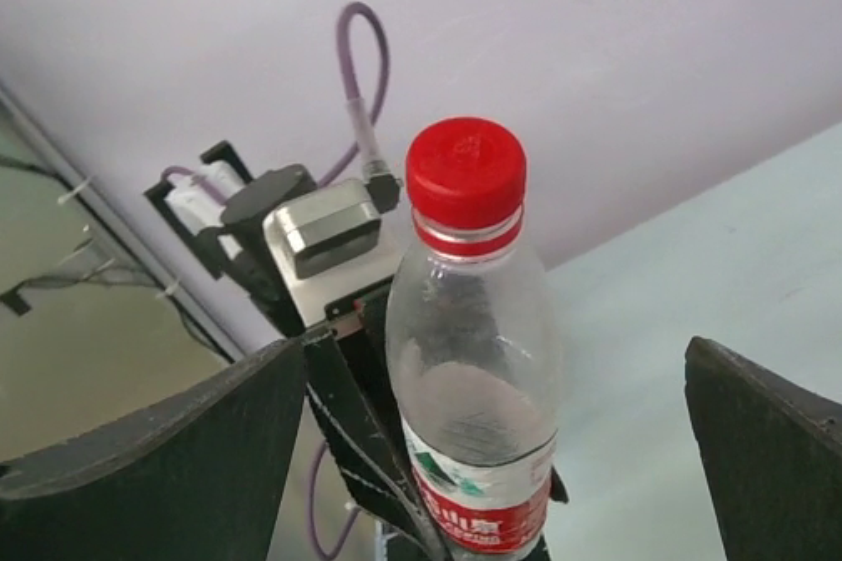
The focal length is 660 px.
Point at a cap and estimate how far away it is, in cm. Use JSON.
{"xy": [466, 166], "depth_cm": 16.7}
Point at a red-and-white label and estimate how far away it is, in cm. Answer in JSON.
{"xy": [488, 508], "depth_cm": 25.2}
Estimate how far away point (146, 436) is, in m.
0.09
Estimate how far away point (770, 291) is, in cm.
67.3
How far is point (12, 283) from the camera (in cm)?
78.3
